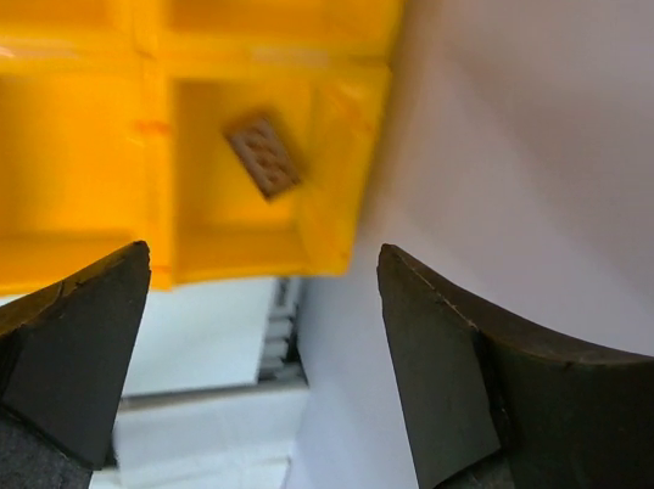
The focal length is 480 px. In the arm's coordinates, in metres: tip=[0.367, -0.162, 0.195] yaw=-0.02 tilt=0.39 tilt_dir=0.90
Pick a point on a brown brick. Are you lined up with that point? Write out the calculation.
Brown brick: pixel (264, 155)
Going straight down, the gripper lands at: (202, 74)
Gap right in the picture ~ 0.037 m
Gap up in the picture ~ -0.056 m
Picture right, in the arm's axes = (cos(yaw), sin(yaw)) = (cos(-0.02), sin(-0.02)) = (1.000, -0.020)
Picture up, in the arm's axes = (-sin(yaw), cos(yaw)) = (0.020, 1.000)
Move = gap right * picture right + gap up * picture up = 0.037 * (1.000, -0.020) + (-0.056) * (0.020, 1.000) = (0.036, -0.057) m
Goal = tip + move = (0.367, -0.162) + (0.036, -0.057) = (0.403, -0.219) m
Distance to move = sqrt(0.036**2 + (-0.057)**2) = 0.067 m
Lined up (within 0.02 m)? 0.067 >= 0.02, so no
